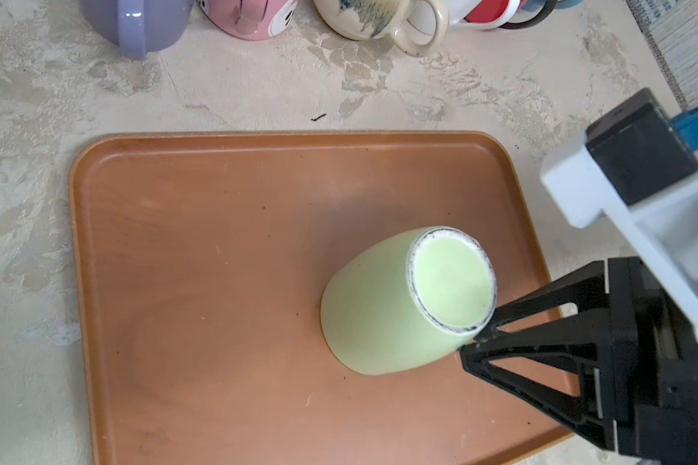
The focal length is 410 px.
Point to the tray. column 206, row 423
